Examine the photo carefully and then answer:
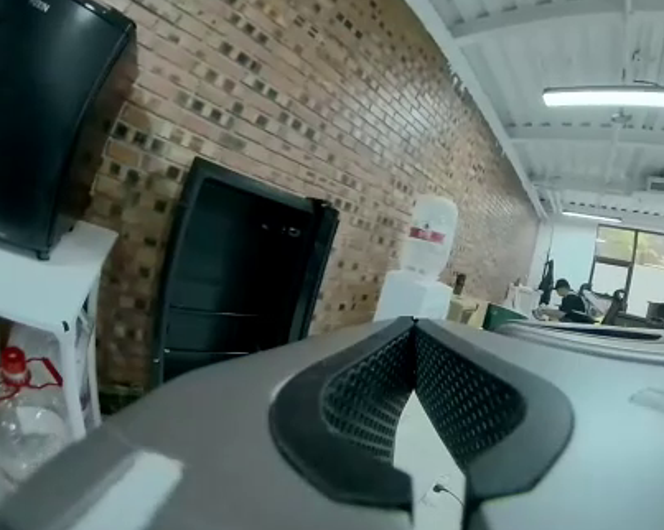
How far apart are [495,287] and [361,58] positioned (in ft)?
10.684

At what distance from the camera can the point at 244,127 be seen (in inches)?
33.19

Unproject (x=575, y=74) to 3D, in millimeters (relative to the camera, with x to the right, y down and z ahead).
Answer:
(1996, -1562, 1010)

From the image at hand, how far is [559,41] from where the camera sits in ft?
2.748

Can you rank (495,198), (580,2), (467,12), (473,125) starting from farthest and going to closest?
(495,198) > (473,125) > (467,12) > (580,2)

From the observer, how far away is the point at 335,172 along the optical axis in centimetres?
111.4

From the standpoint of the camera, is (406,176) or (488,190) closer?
(406,176)

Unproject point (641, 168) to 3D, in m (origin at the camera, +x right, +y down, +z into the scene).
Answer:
(3.965, -1.020, 1.440)

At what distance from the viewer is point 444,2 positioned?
1067 millimetres

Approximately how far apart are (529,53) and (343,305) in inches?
96.69

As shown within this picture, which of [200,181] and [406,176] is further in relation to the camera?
[406,176]

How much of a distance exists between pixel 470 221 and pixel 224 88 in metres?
2.141

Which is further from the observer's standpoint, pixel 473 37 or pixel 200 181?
pixel 473 37

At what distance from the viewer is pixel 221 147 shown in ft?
2.719

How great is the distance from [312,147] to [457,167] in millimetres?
1296

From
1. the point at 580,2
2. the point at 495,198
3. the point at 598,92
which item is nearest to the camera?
the point at 580,2

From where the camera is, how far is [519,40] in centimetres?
104.3

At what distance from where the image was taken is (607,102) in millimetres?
766

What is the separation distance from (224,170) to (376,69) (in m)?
1.016

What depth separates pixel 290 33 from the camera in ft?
2.506

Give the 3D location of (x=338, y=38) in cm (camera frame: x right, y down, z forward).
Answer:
(-4.3, -101.3, 86.0)

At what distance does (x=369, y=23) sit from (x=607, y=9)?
1504mm

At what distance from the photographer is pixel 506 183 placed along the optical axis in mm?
2449
